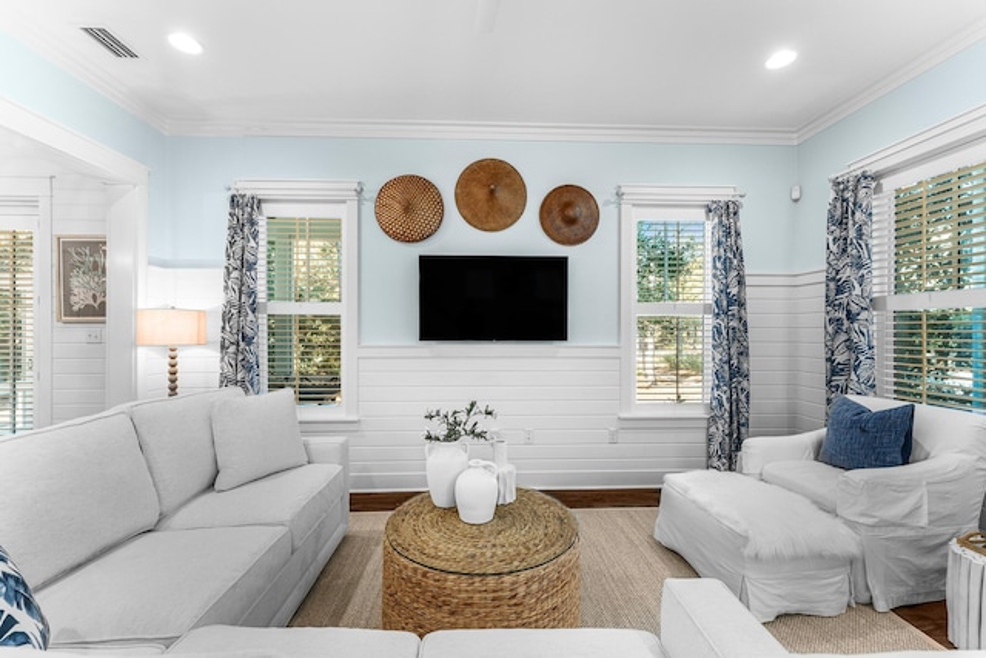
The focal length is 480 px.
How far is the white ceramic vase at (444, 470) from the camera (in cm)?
207.4
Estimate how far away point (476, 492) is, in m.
1.917
